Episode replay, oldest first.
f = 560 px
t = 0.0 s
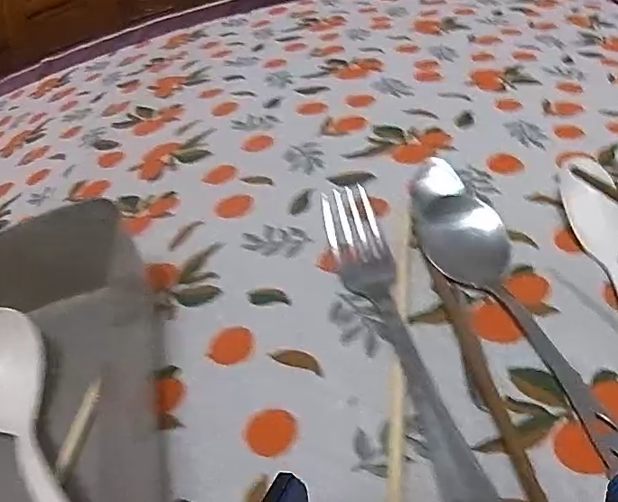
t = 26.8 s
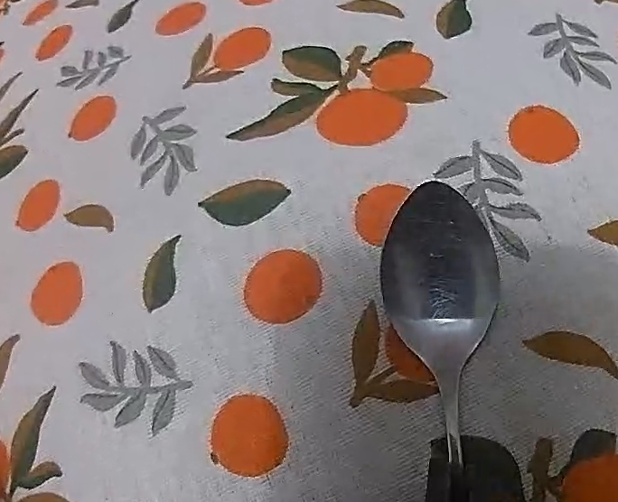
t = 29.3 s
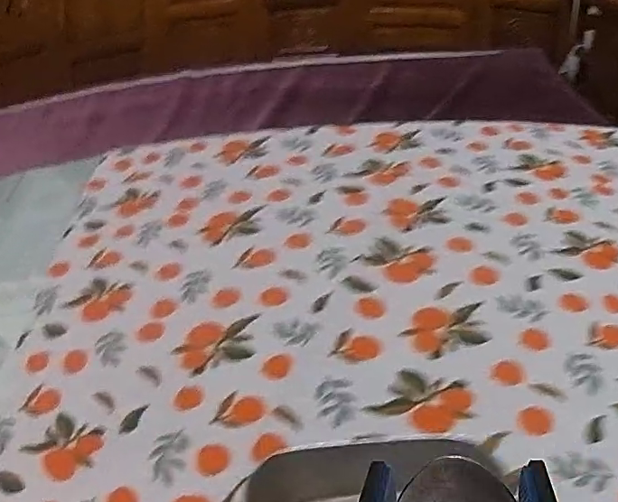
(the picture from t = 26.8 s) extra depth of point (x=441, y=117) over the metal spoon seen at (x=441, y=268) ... 3 cm
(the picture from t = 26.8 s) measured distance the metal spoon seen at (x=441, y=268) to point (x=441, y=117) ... 6 cm
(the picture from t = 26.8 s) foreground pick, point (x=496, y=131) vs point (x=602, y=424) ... point (x=602, y=424)
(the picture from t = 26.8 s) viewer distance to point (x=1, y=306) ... 17 cm
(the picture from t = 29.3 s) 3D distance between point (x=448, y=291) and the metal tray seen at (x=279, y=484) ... 21 cm
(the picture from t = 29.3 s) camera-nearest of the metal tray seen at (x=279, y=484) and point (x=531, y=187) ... the metal tray seen at (x=279, y=484)
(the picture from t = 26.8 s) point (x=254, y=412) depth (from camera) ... 14 cm
